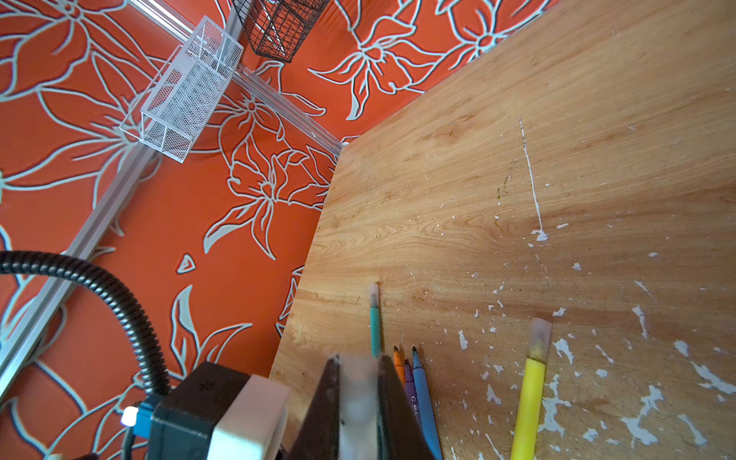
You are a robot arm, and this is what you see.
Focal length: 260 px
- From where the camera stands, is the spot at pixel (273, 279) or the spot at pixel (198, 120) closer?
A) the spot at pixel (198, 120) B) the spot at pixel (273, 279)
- A
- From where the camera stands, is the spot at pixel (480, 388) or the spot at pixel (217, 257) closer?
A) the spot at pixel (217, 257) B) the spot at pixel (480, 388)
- B
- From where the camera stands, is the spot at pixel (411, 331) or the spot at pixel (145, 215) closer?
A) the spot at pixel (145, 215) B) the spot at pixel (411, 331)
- B
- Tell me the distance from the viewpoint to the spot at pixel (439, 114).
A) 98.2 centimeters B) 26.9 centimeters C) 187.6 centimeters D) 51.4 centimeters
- D
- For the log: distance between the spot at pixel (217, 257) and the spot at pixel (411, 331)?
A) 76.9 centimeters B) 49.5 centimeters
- B
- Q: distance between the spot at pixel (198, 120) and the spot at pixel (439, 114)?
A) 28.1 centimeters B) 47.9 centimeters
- B
